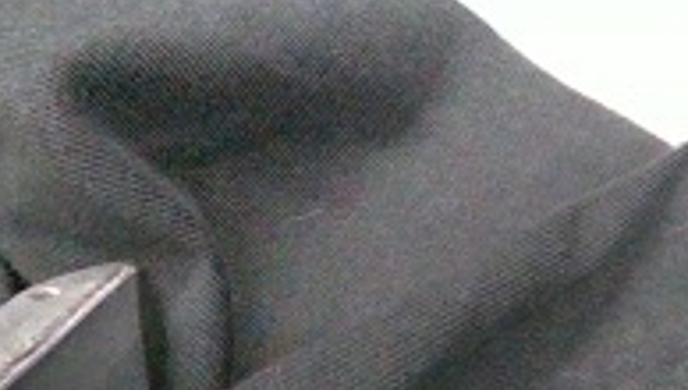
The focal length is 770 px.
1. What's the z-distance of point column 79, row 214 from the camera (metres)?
Approximately 0.094 metres.
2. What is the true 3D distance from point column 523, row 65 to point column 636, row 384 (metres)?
Approximately 0.046 metres.
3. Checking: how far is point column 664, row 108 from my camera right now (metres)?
Approximately 0.101 metres.
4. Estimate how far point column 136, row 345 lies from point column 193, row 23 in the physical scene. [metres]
Approximately 0.038 metres.
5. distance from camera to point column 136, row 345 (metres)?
Approximately 0.089 metres.
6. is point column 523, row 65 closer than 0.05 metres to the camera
No.
